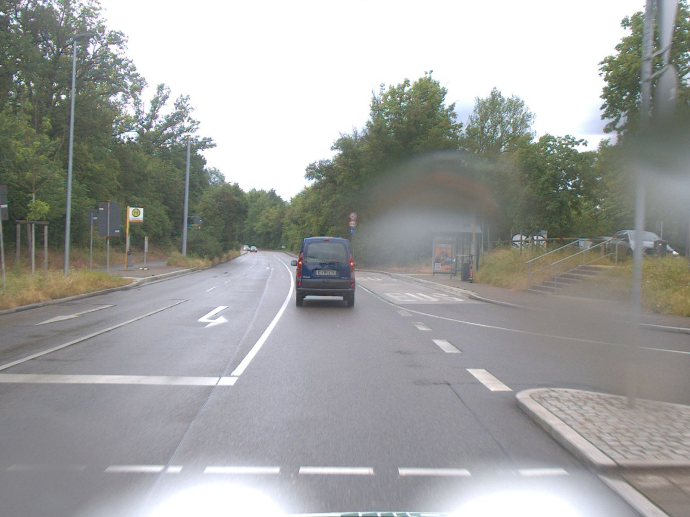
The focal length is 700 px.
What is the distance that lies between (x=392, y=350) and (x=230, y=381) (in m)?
3.31

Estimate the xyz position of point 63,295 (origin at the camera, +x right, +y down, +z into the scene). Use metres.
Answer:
(-7.80, 0.97, 19.44)

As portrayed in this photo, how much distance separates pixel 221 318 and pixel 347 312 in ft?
11.5

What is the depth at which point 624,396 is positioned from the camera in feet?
22.7

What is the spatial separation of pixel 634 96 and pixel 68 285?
24.2 m

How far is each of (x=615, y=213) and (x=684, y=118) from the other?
202 feet

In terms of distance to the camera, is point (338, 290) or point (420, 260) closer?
point (338, 290)

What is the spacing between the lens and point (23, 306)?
54.6 ft

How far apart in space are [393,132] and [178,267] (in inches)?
920

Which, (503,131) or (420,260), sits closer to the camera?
(420,260)

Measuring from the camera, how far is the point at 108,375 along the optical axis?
8379 mm

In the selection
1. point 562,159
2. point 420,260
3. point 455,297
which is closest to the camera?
point 455,297

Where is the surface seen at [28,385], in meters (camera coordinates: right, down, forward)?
(-3.51, 1.35, 7.81)

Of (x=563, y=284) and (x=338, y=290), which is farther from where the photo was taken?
(x=563, y=284)

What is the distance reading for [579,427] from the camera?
18.4ft

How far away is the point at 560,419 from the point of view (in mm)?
5909

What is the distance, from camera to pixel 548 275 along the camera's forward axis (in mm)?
25569

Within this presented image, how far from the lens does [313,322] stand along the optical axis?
14.7 m

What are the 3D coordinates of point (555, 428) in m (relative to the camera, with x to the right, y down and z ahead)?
(1.79, 1.38, 5.88)

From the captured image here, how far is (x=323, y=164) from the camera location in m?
63.2

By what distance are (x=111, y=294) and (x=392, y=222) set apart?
35.4 metres

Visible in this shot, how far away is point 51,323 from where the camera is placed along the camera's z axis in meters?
13.7

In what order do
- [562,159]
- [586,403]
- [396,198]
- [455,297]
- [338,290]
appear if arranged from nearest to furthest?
[586,403] → [338,290] → [455,297] → [562,159] → [396,198]
